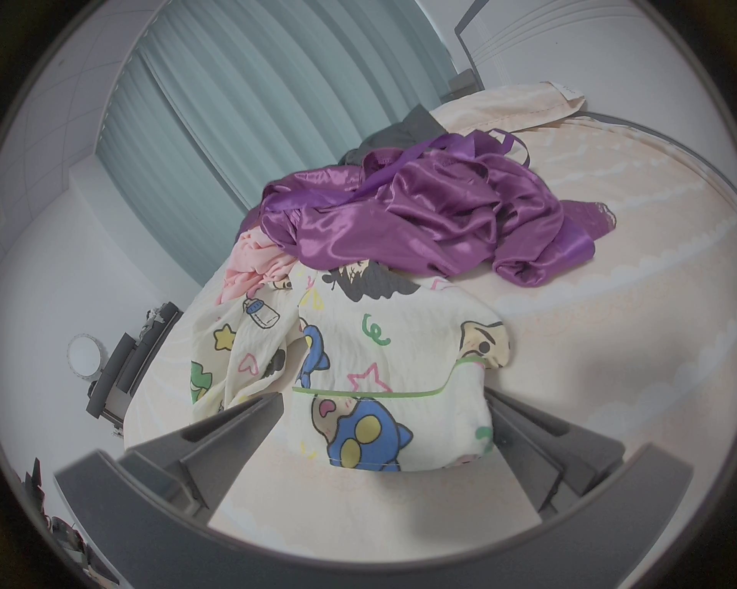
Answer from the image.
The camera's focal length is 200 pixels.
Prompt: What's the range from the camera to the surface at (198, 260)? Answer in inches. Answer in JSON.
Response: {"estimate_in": 73.7}

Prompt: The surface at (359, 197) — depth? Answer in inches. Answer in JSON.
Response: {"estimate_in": 6.2}

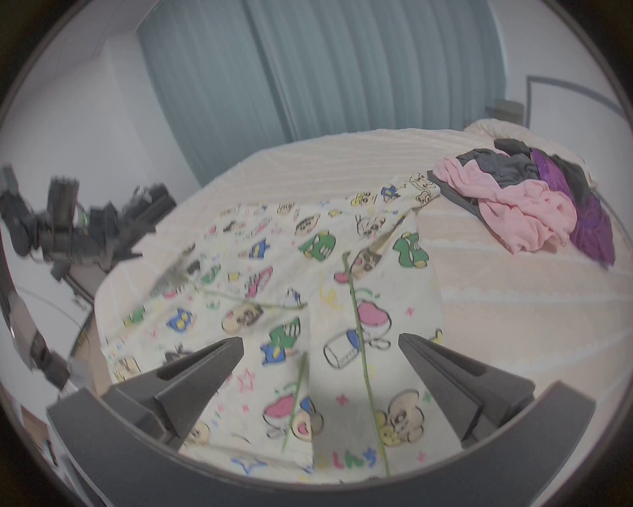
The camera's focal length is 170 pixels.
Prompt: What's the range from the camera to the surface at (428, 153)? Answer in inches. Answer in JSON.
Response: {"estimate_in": 16.9}

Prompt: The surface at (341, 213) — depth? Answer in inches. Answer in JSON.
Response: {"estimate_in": 11.1}

